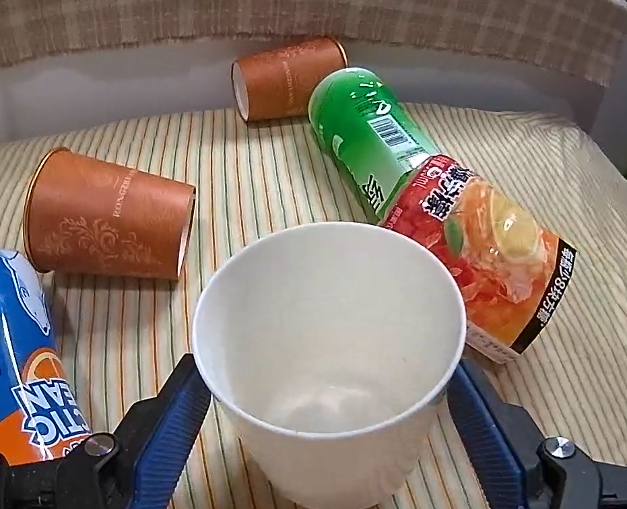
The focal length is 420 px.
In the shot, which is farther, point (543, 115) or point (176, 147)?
point (543, 115)

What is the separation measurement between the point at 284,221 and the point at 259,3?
183mm

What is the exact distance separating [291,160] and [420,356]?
211mm

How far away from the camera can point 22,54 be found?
0.250 metres

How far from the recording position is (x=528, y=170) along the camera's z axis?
0.353 metres

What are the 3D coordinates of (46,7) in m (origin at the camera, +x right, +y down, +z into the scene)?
(-0.208, -0.190, 0.228)

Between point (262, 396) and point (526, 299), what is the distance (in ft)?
0.410

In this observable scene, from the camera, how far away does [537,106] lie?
462 mm

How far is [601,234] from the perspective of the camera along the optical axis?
0.312 m

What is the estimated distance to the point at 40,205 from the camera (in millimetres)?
170

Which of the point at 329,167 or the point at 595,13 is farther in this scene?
the point at 595,13

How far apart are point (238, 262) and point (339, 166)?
0.201 m

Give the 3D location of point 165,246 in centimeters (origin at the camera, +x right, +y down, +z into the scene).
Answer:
(-7.2, -0.4, 19.4)

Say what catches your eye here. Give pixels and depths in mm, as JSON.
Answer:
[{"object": "orange bottle", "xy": [486, 269], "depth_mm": 179}, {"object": "blue can", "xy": [1, 357], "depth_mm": 126}, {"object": "cup", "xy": [328, 349], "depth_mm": 155}]

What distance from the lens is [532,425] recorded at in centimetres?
7.7

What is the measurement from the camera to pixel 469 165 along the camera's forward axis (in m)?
0.344

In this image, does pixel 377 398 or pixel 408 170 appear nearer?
pixel 377 398

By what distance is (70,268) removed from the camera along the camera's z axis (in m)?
0.191
